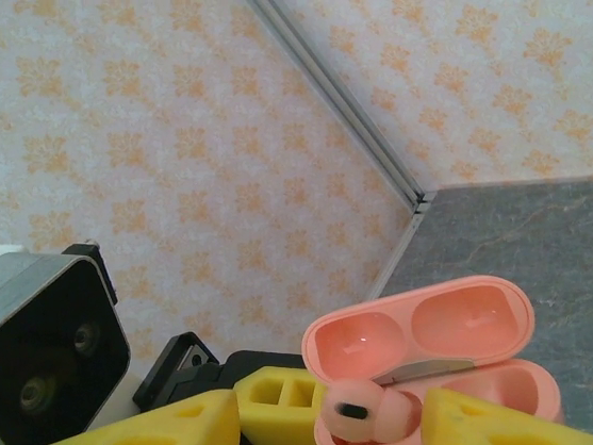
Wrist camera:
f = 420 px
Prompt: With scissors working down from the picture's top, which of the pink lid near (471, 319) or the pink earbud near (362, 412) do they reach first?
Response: The pink lid

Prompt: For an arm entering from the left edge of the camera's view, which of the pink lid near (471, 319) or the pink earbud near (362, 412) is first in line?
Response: The pink earbud

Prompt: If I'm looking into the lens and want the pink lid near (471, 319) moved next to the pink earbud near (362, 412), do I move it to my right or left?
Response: Right

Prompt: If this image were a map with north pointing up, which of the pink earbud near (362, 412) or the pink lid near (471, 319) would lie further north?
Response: The pink lid

